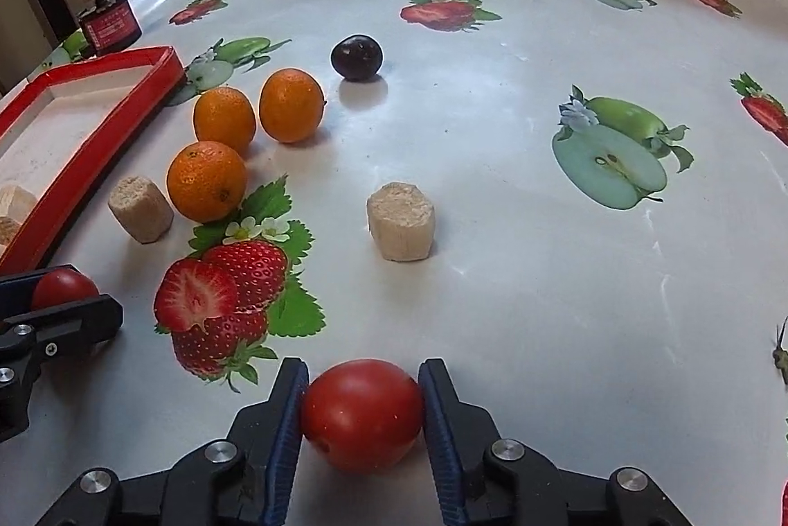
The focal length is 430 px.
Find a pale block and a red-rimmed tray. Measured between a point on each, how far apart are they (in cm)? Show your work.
Pale block: at (401, 213), depth ~ 14.6 cm
Red-rimmed tray: at (35, 242), depth ~ 17.3 cm
Gap across the image ~ 18.1 cm
Depth gap = 17.3 - 14.6 = 2.7 cm
Total distance = sqrt(gap across the image**2 + depth gap**2) = sqrt(18.1**2 + 2.7**2) = 18.3 cm
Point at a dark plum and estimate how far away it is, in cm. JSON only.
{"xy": [358, 57], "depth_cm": 21.3}
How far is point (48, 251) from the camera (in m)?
0.185
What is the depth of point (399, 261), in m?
0.155
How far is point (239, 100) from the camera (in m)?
0.187
